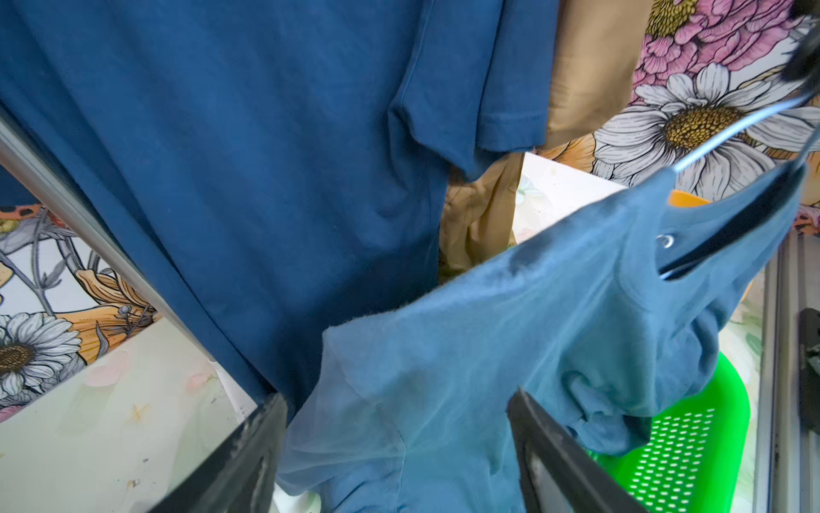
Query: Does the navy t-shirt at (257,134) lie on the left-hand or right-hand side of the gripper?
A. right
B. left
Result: B. left
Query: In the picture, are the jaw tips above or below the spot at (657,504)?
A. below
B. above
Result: B. above
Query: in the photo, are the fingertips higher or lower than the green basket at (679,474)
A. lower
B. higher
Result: B. higher
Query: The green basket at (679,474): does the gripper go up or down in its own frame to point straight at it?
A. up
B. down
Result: B. down
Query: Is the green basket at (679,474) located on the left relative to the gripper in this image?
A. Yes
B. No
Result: B. No
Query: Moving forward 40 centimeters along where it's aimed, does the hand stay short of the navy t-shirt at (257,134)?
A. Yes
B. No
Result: B. No
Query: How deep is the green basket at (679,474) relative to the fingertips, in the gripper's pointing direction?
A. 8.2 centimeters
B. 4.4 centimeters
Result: A. 8.2 centimeters
